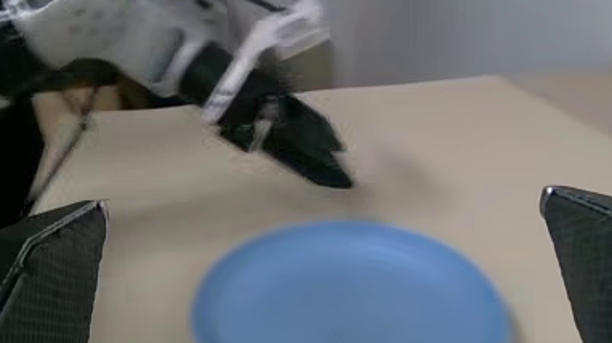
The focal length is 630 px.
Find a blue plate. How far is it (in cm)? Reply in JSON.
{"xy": [353, 324], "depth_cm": 38.0}
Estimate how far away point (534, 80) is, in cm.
81.4
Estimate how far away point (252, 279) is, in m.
0.418
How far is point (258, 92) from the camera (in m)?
0.435
